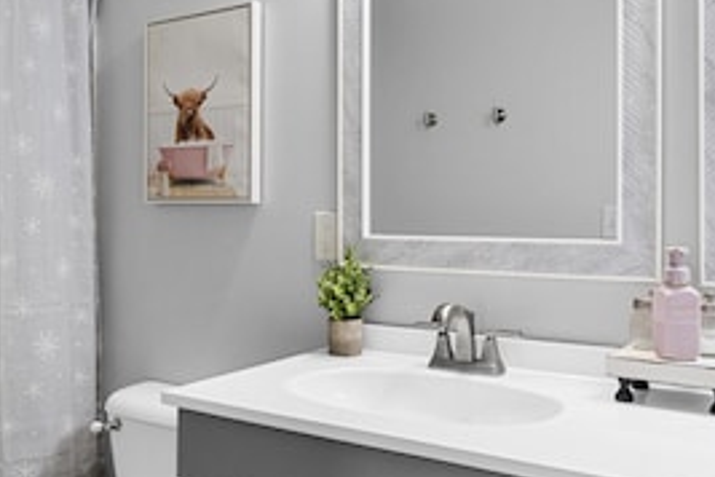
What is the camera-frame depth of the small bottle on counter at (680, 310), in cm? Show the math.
Edge pixels: (676, 246), (676, 361)
Real size parallel to the image plane ≈ 18.6 cm
Size in the image = 361 - 246 = 115 px
Focal length ≈ 760 px
Depth = focal length * real size / size in the image = 760 * 18.6 / 115 = 122.9 cm
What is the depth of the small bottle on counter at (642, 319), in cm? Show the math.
Edge pixels: (640, 295), (641, 350)
Real size parallel to the image plane ≈ 9.5 cm
Size in the image = sqrt((641 - 640)^2 + (350 - 295)^2) = 55 px
Depth = focal length * real size / size in the image = 760 * 9.5 / 55 = 131.3 cm
